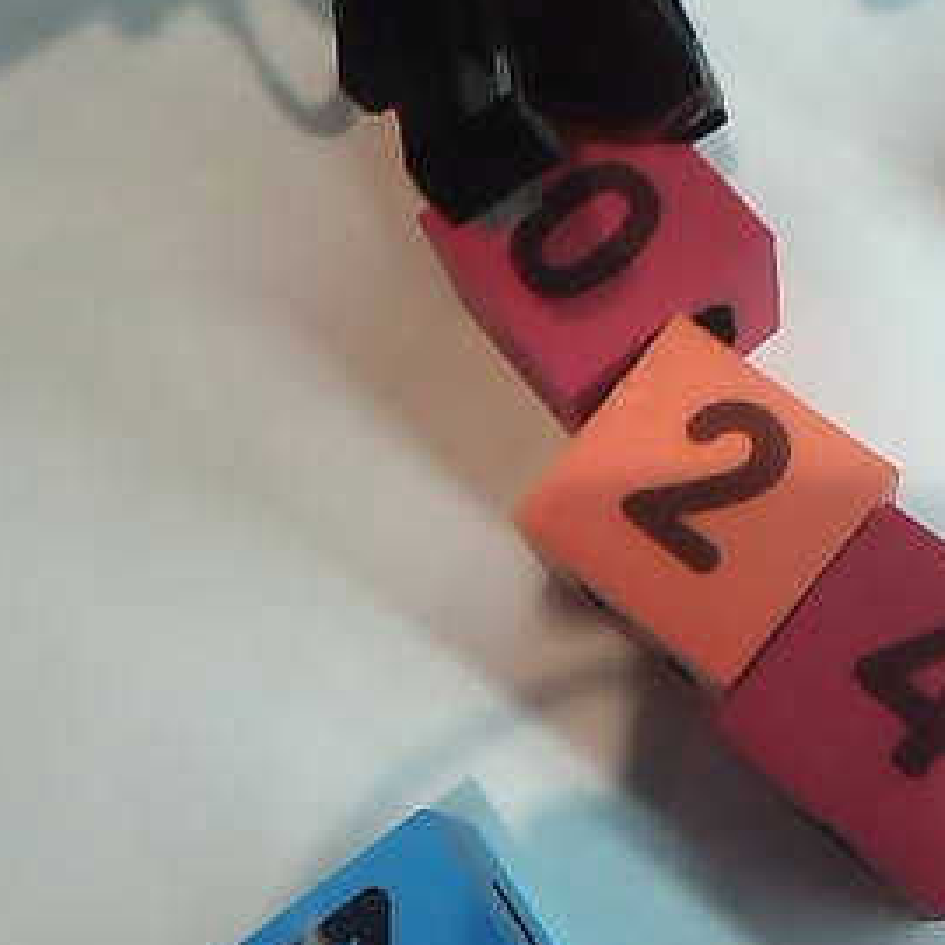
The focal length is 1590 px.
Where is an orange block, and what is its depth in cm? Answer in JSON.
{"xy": [701, 505], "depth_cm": 28.6}
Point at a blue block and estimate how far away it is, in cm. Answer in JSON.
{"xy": [428, 908], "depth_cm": 27.4}
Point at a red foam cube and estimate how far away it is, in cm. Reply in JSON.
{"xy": [918, 701], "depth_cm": 27.0}
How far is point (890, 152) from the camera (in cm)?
35.4
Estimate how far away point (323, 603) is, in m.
0.346
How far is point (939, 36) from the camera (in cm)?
36.0
